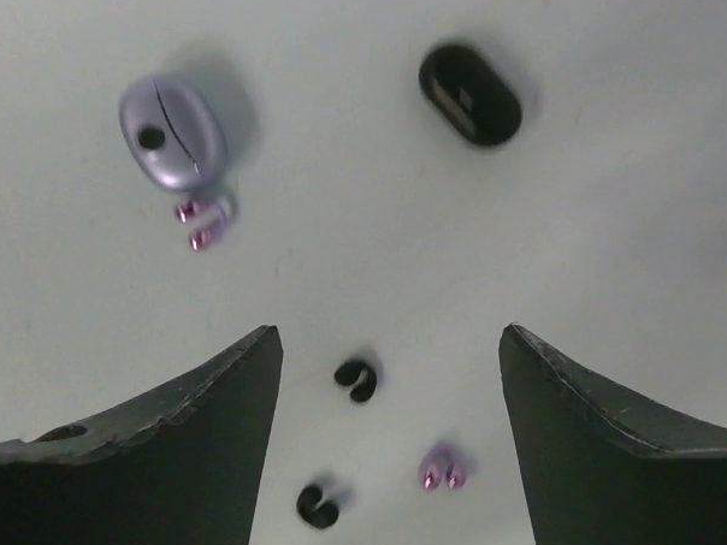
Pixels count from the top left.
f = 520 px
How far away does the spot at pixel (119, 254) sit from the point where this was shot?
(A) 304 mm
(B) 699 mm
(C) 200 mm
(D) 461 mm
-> (A) 304 mm
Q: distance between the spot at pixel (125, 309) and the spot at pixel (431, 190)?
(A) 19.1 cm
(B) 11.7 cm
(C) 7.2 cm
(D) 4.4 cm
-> (A) 19.1 cm
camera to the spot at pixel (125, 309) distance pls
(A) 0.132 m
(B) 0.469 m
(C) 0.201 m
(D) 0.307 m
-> (D) 0.307 m
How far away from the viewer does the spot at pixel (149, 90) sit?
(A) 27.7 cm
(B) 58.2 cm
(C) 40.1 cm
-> (A) 27.7 cm
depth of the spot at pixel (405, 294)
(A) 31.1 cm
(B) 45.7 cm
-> (A) 31.1 cm
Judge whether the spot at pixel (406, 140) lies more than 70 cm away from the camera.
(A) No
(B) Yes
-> (A) No
